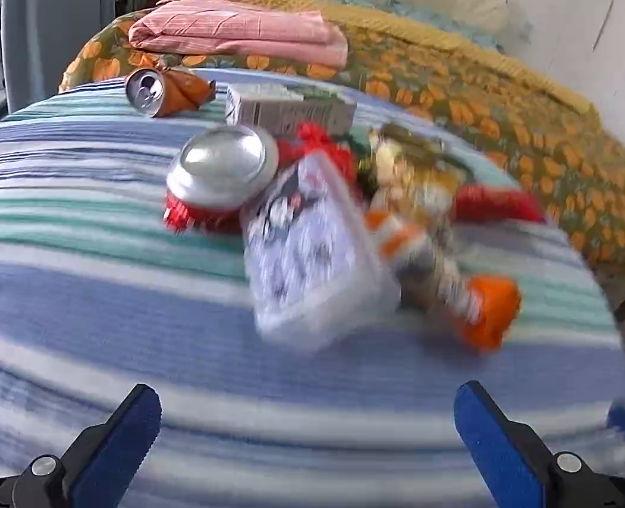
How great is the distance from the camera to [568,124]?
843 mm

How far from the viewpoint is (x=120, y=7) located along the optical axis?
4.902 feet

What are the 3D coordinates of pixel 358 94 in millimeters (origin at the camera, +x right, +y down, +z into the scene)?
(65, -229, 485)

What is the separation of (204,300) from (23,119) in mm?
340

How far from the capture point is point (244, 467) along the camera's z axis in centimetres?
12.4

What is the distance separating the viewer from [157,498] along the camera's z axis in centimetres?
10.6

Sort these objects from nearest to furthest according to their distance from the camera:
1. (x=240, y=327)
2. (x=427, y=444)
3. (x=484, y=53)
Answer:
1. (x=427, y=444)
2. (x=240, y=327)
3. (x=484, y=53)

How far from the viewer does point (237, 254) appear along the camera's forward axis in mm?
208

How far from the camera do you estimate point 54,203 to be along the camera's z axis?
0.681ft

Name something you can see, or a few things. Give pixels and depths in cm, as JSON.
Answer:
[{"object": "small white carton", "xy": [288, 111], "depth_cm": 31.5}, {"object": "crushed red can", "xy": [220, 170], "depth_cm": 18.6}, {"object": "crushed orange can", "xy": [166, 93], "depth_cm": 30.2}]

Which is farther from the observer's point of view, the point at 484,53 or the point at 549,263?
the point at 484,53

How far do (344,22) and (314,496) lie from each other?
1162 millimetres

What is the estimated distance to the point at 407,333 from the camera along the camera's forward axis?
0.192 metres

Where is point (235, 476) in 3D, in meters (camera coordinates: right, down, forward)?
(-0.030, 0.086, 0.120)

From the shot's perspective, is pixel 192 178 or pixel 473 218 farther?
pixel 473 218

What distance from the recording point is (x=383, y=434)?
0.146 metres

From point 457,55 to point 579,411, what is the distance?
1.251 meters

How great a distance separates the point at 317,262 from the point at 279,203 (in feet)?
0.159
